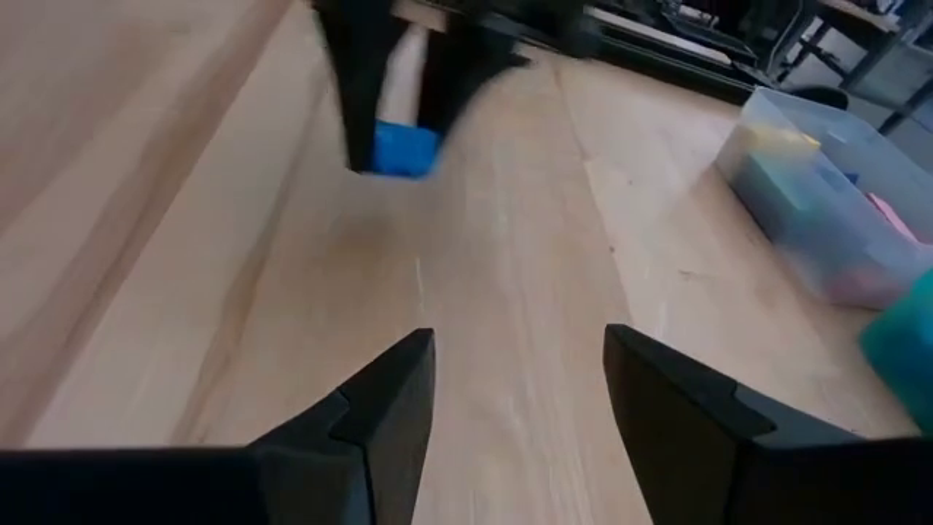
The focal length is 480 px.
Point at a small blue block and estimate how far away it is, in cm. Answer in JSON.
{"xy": [406, 143], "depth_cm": 21.8}
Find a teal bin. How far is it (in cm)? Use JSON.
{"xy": [895, 340], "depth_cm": 28.4}
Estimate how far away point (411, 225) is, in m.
0.250
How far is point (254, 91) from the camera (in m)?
0.285
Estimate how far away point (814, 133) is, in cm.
42.7
